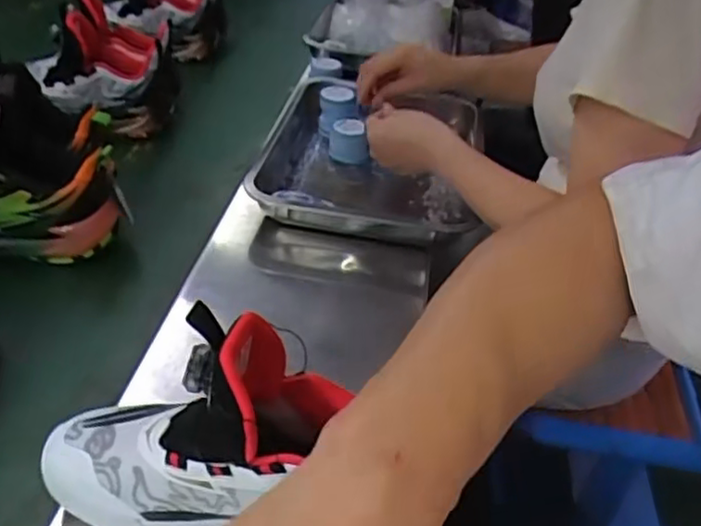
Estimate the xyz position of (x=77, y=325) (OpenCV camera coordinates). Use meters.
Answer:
(-0.261, 0.059, 0.637)

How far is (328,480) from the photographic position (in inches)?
10.03

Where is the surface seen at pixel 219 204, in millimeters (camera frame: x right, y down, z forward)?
(-177, -79, 893)

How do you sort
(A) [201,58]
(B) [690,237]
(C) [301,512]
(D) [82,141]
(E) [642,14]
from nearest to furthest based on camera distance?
(C) [301,512] → (B) [690,237] → (E) [642,14] → (D) [82,141] → (A) [201,58]

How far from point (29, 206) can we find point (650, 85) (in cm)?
57.4

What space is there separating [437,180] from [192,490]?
0.512m

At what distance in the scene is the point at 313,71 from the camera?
0.946 m

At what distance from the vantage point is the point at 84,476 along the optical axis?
0.420 metres

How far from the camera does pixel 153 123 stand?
0.920 metres

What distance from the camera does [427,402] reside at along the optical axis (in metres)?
0.287

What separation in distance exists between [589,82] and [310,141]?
47.6 centimetres

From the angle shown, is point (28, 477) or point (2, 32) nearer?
point (28, 477)

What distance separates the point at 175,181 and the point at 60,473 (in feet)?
1.660

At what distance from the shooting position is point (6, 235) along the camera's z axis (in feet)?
2.217

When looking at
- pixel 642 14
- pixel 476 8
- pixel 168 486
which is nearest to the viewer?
pixel 168 486

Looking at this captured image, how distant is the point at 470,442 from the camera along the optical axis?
28.1cm

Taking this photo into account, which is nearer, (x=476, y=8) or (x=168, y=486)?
(x=168, y=486)

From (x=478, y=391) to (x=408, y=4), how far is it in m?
0.951

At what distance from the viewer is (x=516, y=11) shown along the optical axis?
7.955ft

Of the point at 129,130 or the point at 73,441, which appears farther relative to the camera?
the point at 129,130

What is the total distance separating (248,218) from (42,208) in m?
0.209

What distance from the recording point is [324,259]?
732 mm

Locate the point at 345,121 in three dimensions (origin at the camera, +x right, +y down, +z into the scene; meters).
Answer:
(-0.007, -0.184, 0.858)
